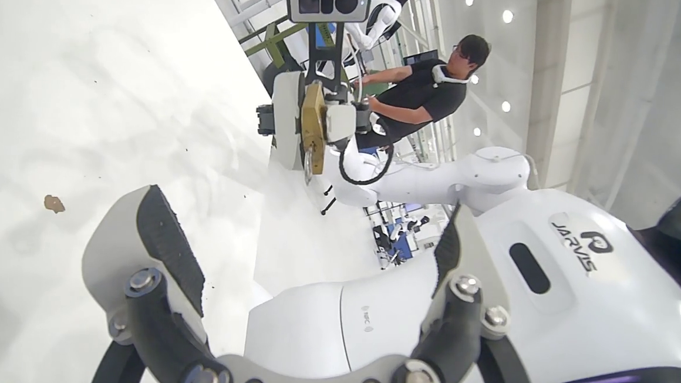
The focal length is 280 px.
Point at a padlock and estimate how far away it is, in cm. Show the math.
Pixel: (313, 117)
Edges: (312, 83), (314, 174)
Span in pixels = sqrt((314 - 312)**2 + (174 - 83)**2) = 91 px
True span ~ 5.4 cm
Distance = focal length * true span / span in pixels = 280 * 5.4 / 91 = 16.6 cm
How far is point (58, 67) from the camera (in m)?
0.215
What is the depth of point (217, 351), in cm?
28.5
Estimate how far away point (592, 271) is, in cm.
29.3
